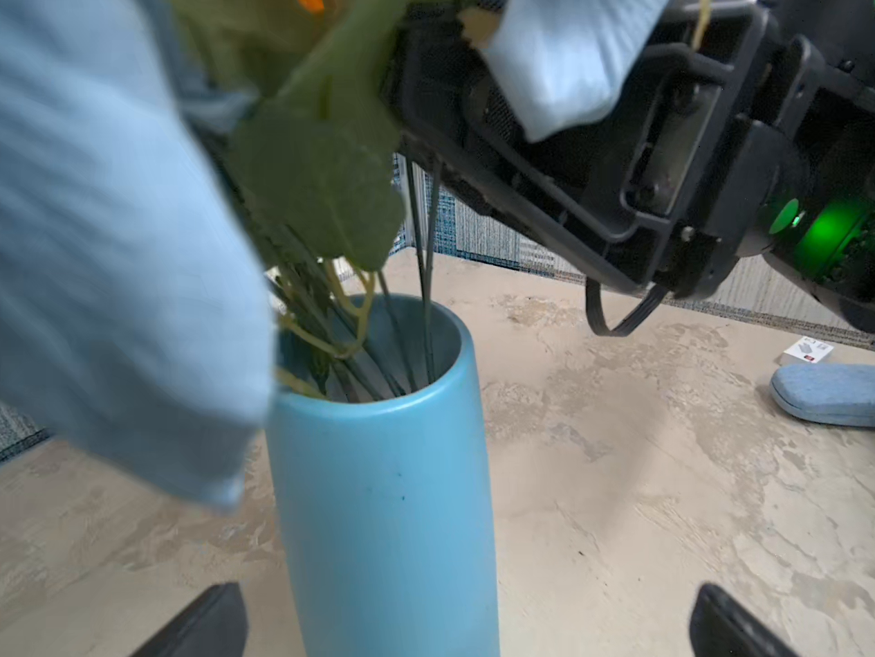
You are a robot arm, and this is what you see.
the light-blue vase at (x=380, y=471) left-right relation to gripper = left
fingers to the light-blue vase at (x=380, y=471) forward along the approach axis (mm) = 44
